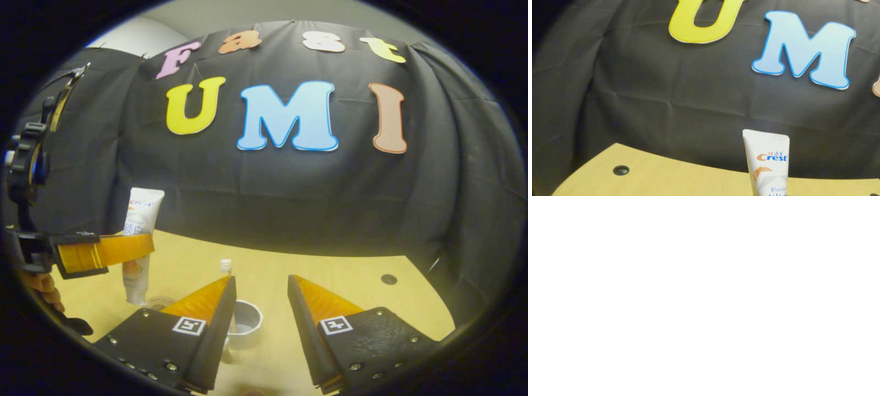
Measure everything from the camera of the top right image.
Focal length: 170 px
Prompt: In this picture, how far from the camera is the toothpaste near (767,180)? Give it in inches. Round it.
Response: 4 in

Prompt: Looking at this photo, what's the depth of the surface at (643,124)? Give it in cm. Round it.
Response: 81 cm

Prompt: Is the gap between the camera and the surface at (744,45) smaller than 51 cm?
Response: No

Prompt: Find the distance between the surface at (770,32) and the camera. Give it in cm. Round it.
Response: 64 cm

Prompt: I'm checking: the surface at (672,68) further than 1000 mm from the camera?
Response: No

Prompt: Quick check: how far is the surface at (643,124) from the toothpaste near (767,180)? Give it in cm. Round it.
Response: 81 cm

